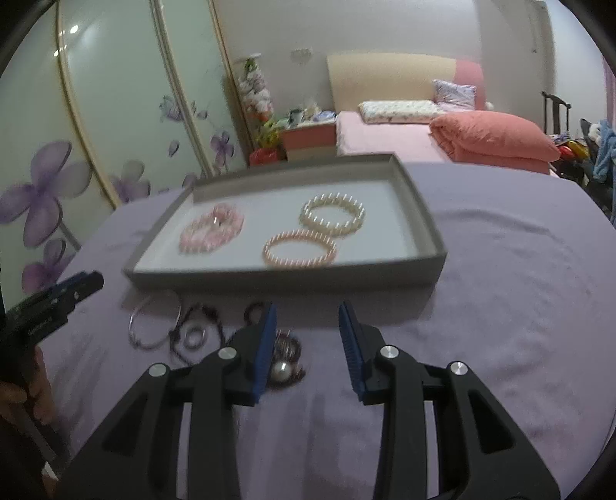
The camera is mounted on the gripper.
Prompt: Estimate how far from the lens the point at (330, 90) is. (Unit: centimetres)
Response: 174.9 cm

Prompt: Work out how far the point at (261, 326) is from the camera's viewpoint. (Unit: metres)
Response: 0.096 m

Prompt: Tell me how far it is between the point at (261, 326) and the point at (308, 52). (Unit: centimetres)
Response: 225.2 cm

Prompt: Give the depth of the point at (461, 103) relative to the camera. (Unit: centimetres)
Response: 140.5 cm

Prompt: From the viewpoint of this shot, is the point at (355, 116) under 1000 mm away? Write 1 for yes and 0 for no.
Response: 0

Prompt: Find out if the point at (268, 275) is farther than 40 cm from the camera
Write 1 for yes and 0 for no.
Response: 0

